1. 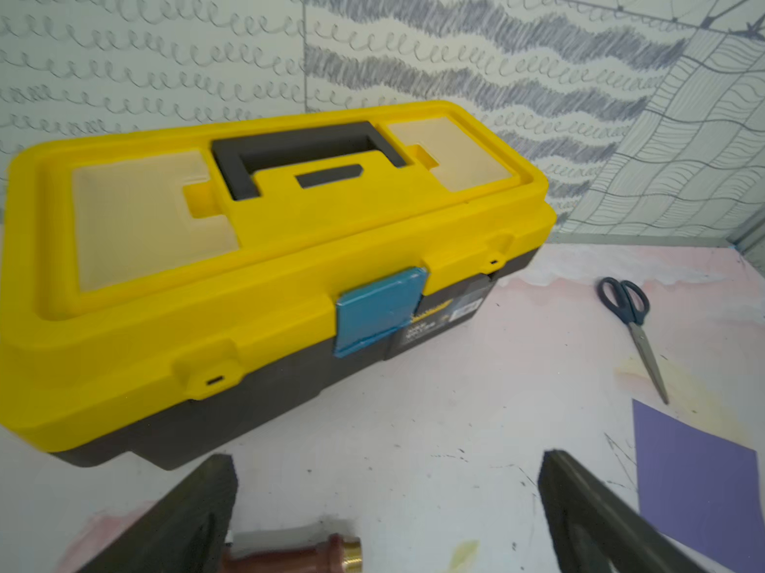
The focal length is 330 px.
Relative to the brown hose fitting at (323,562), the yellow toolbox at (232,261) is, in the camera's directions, 35 mm left, 189 mm up and 56 mm back.
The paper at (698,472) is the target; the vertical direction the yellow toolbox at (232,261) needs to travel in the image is down.
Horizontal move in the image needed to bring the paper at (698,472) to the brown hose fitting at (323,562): left.
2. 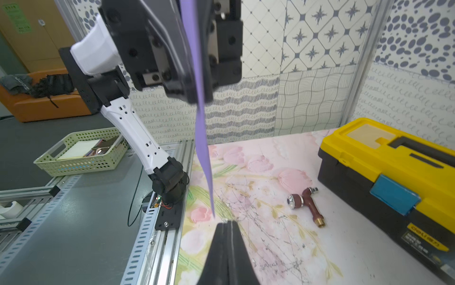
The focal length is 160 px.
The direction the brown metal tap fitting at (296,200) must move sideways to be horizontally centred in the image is left.
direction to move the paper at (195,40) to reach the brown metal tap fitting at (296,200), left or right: right
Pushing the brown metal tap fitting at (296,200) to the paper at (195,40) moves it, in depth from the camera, closer
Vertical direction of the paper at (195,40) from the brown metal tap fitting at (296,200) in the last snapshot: up
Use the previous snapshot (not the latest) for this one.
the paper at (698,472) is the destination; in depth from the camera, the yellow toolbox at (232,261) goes farther
